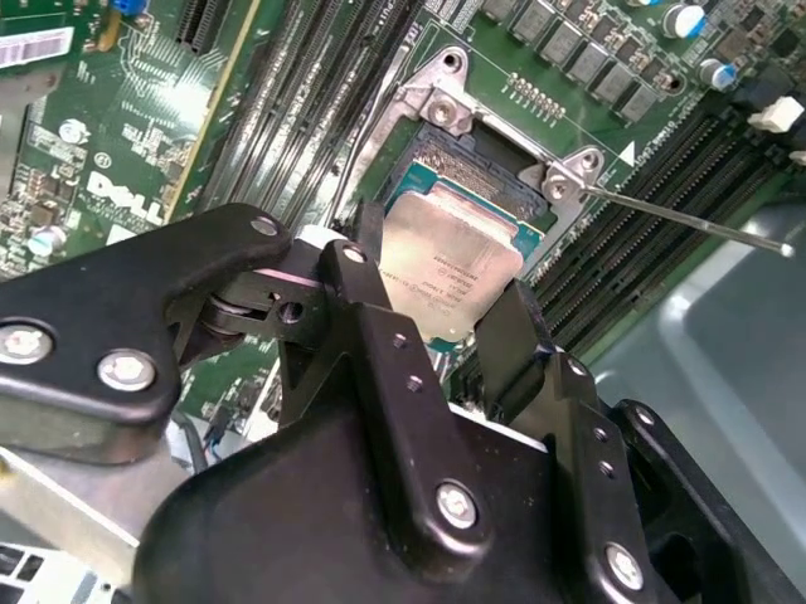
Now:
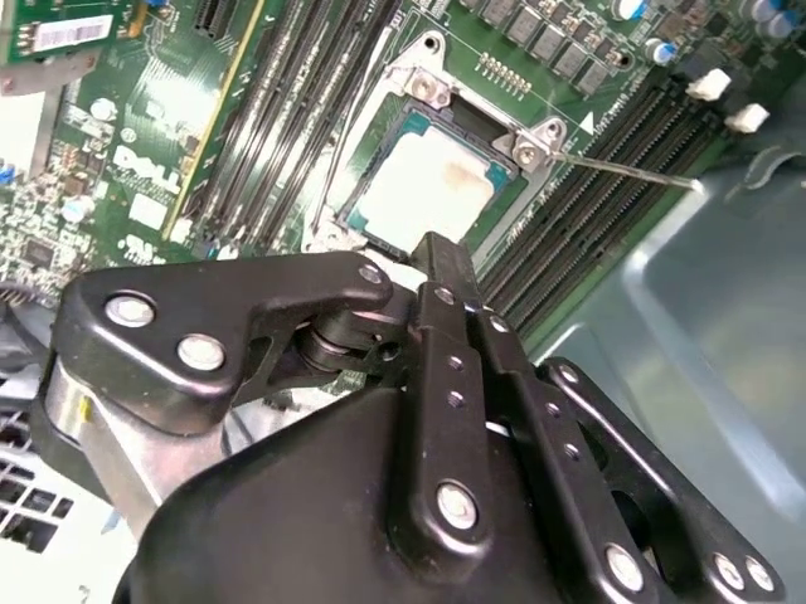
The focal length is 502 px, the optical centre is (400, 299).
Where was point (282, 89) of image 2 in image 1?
[278, 112]
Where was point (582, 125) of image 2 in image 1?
[622, 155]
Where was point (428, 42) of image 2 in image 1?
[448, 59]
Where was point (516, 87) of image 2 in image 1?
[548, 112]
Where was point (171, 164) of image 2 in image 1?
[152, 193]
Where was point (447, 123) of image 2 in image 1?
[468, 153]
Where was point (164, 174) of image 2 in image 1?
[144, 204]
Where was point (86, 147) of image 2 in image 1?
[55, 173]
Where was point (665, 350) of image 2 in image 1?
[715, 417]
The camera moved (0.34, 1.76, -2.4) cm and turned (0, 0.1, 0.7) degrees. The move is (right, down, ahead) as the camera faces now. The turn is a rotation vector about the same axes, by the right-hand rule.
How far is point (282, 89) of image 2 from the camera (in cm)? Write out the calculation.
Match in image 1: (278, 112)
Lens distortion: small
Corrected for the turn = (278, 112) rotated by (0, -0.1, -0.7) degrees = (275, 113)
Parallax in y = 113 - 89 = 24 px
Pixels from centre = 113 - 299 = -186 px
Depth = (focal length × move down - pixels from centre × move ahead) / parallax = (502 × 1.76 - (-186) × (-2.4)) / 24 = (883.52 - 446.4) / 24 = 437.12 / 24 = 18.2 cm
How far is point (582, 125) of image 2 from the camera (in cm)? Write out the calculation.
Match in image 1: (622, 155)
Lens distortion: small
Corrected for the turn = (622, 155) rotated by (0, -0.1, -0.7) degrees = (619, 152)
Parallax in x = 619 - 582 = 37 px
Pixels from centre = 619 - 400 = 219 px
Depth = (focal length × move right - pixels from centre × move ahead) / parallax = (502 × 0.34 - 219 × (-2.4)) / 37 = (170.68 - (-525.6)) / 37 = 696.28 / 37 = 18.8 cm
